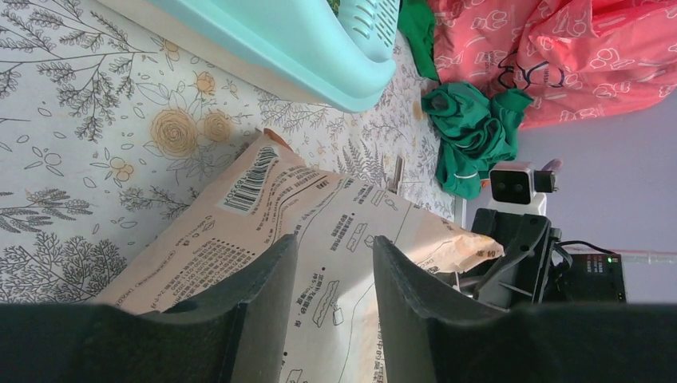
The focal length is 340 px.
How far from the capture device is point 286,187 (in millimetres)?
248

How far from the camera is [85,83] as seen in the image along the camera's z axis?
0.753 feet

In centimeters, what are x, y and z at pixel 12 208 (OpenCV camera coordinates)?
(-19.3, 0.8, 20.0)

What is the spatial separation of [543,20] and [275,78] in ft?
1.817

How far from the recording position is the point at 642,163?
70.8 centimetres

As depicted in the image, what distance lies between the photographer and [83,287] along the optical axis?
0.227m

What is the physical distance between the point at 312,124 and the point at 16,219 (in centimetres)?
28.7

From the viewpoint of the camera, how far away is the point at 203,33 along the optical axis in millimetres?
210

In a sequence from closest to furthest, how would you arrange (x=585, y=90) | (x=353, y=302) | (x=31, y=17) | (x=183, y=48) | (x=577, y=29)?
(x=353, y=302) < (x=31, y=17) < (x=183, y=48) < (x=577, y=29) < (x=585, y=90)

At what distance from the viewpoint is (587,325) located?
3.2cm

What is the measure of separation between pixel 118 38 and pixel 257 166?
0.439ft

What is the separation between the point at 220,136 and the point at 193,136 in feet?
0.090

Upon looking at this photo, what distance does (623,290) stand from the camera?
13.32 inches

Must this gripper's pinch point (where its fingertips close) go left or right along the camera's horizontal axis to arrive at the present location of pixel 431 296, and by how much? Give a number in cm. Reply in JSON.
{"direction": "right", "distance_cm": 2.3}

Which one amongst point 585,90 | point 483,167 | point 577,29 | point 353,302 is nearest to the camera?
point 353,302

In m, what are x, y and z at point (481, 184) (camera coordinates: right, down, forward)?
(0.358, -0.026, 0.871)

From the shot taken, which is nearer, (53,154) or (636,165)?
(53,154)

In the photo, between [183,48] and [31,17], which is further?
[183,48]

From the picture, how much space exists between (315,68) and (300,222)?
0.127 meters

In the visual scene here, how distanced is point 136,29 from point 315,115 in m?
0.210

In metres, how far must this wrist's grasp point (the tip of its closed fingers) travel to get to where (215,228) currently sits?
0.118

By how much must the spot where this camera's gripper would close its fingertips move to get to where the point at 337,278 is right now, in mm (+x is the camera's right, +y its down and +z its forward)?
(1, 27, 40)

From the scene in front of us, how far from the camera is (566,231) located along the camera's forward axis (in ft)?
2.559

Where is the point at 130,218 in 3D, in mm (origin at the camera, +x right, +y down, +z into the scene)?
(-155, 17, 251)

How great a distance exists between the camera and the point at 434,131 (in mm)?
748

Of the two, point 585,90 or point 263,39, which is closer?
point 263,39

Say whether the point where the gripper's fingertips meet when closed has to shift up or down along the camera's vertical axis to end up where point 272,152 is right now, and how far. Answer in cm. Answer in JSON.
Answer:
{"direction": "up", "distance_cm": 5.3}
